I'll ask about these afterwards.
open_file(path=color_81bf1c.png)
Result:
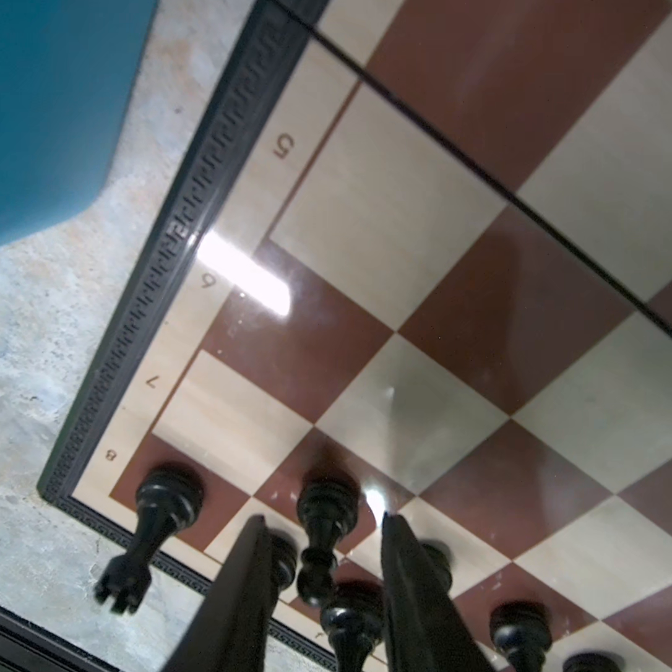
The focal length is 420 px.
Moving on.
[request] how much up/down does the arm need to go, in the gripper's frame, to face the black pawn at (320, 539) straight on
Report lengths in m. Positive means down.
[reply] +0.005
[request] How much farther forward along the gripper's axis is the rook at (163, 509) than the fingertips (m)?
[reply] 0.012
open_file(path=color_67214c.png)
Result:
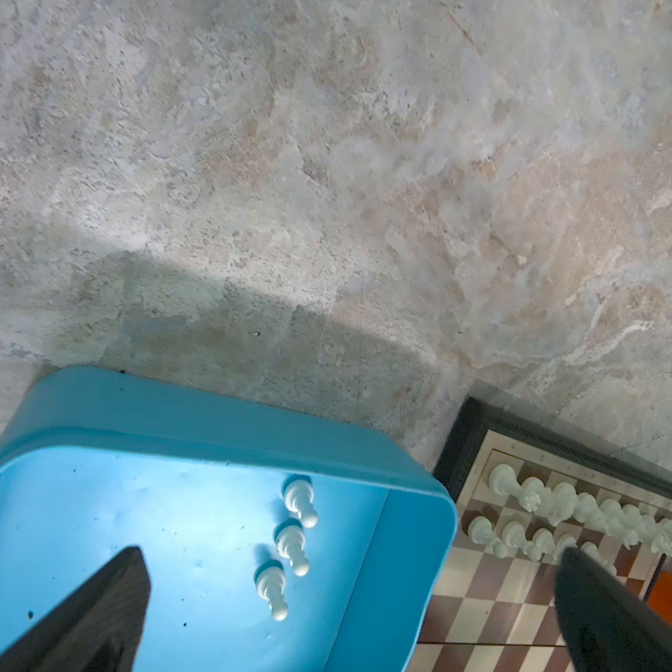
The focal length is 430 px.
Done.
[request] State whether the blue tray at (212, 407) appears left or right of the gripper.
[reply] left
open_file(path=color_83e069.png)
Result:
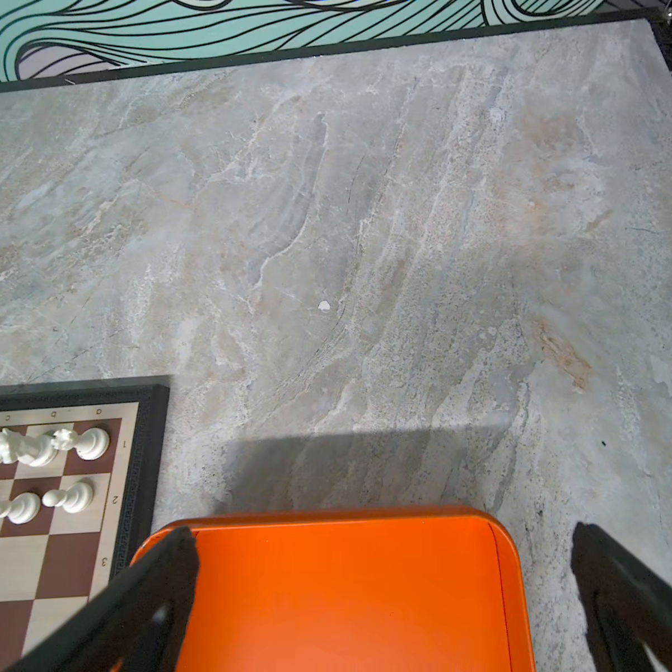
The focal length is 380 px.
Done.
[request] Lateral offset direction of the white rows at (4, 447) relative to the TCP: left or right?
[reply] left
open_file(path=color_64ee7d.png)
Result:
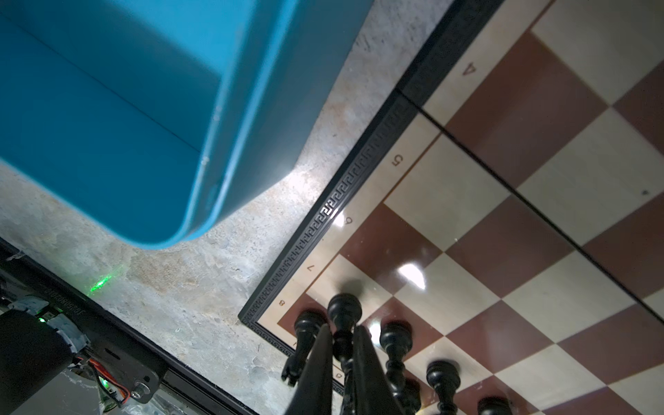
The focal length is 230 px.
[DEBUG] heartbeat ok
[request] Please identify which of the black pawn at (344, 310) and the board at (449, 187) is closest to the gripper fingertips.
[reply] black pawn
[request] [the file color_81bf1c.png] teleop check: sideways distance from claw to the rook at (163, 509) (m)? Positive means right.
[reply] -0.040
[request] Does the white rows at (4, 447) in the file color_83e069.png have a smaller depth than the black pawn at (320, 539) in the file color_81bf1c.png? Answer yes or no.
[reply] no
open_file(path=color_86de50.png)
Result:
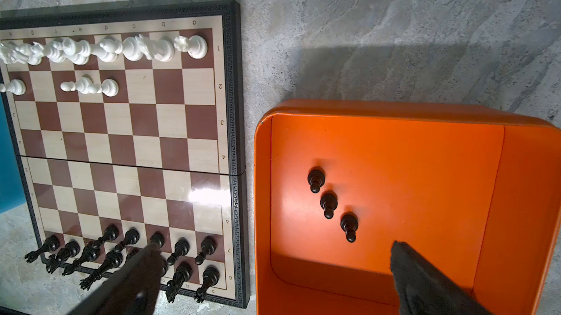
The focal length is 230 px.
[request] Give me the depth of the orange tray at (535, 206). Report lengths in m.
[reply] 0.145
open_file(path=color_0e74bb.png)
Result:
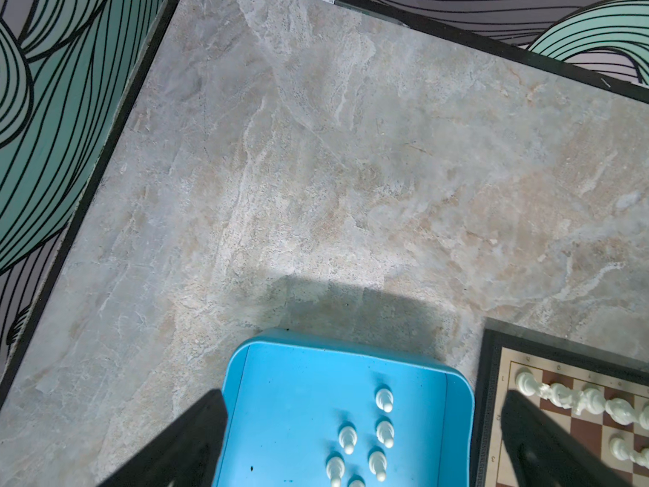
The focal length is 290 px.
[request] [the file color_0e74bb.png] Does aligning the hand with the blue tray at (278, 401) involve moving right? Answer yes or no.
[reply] no
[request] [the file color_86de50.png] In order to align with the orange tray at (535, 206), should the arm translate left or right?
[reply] right
